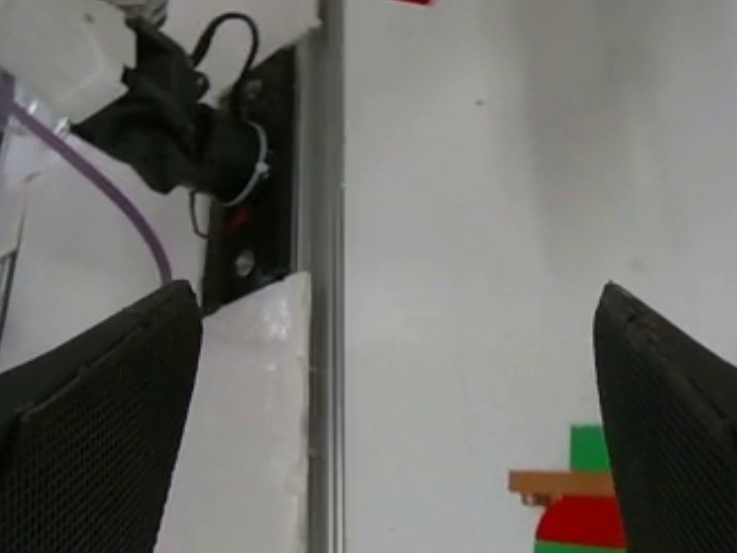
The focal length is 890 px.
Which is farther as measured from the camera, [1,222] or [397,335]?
[1,222]

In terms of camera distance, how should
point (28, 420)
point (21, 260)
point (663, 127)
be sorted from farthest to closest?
point (21, 260)
point (663, 127)
point (28, 420)

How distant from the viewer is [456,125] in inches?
21.03

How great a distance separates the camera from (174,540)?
2.037 feet

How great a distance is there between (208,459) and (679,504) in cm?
54.9

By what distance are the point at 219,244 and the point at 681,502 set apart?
60.0 cm

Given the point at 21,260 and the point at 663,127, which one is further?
the point at 21,260

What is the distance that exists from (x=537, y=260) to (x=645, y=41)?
128mm

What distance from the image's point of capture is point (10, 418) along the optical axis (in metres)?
0.091

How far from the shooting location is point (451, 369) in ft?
1.584

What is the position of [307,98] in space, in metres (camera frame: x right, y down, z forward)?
(-0.045, -0.135, 0.664)

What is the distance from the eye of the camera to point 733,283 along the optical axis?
14.77 inches

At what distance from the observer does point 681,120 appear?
0.415 meters

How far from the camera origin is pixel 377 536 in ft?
1.612

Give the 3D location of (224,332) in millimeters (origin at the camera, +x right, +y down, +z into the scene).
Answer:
(-102, 39, 645)

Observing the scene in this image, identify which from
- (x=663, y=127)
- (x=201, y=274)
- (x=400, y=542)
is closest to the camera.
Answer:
(x=663, y=127)

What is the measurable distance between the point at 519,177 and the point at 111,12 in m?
0.275

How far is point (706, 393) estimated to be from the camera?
0.310ft

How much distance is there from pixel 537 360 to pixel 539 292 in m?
0.035

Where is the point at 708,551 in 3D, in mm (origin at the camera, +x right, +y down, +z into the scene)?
(34, 27, 88)

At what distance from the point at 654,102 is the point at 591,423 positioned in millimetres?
161

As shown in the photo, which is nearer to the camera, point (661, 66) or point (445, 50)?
point (661, 66)

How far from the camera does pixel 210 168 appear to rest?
62.7 cm
